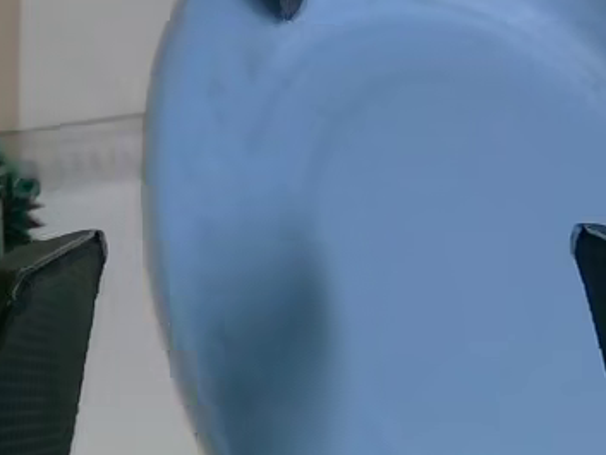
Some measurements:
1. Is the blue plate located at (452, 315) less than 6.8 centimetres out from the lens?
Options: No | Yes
No
